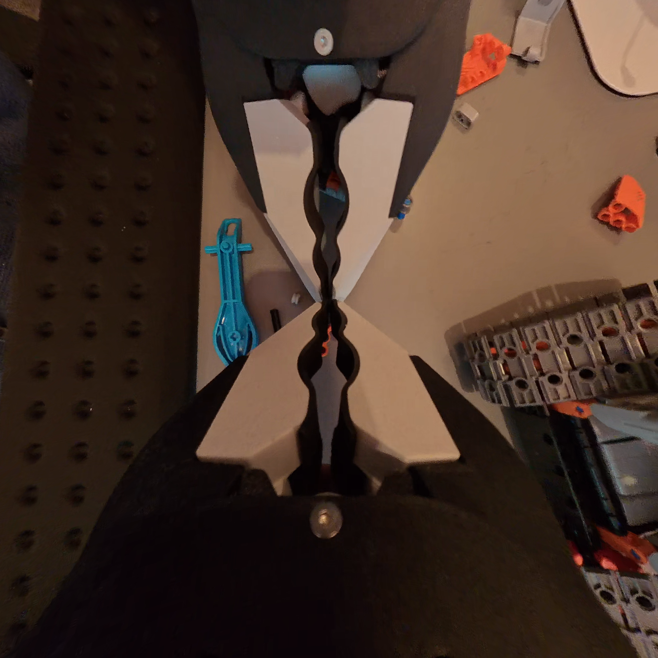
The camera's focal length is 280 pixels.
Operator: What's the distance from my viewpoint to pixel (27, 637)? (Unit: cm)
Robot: about 4.0 centimetres
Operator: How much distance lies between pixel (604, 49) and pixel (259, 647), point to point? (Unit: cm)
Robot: about 36.4 centimetres
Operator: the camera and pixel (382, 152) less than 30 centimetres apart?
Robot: yes
